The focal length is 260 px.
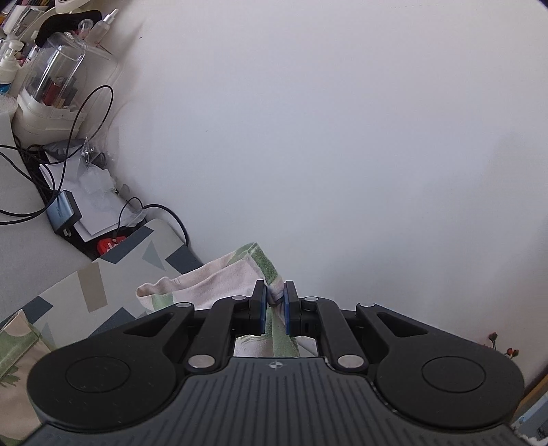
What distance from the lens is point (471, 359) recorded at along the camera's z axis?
49mm

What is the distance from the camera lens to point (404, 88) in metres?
0.418

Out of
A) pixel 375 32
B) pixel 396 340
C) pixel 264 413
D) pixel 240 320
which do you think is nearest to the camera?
pixel 264 413

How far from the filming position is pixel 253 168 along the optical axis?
0.511 meters

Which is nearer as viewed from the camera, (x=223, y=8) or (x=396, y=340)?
(x=396, y=340)

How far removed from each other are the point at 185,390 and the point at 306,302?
0.068m

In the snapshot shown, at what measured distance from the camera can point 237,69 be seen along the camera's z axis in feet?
1.470

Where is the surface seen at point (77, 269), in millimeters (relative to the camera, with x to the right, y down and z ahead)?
(-308, 67, 310)

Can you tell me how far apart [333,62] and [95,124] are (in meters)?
0.567

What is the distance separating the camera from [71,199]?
0.342m

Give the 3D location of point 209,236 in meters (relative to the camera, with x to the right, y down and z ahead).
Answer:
(-0.145, 0.022, 0.562)

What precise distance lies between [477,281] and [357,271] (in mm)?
391

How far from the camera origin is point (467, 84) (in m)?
0.385

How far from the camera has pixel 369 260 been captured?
54.9 cm

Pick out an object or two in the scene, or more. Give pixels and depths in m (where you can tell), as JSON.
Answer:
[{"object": "grey charger block", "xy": [63, 213], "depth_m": 0.325}, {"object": "green-and-cream leaf-print garment", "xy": [219, 280]}, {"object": "pump bottle", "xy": [8, 69]}, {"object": "bed cover", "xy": [113, 268], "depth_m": 0.371}, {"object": "clear-lidded organiser", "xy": [51, 82]}]

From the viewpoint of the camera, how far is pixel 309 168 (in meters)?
0.500

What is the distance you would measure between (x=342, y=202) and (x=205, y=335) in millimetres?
478

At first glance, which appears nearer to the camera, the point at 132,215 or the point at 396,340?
the point at 396,340
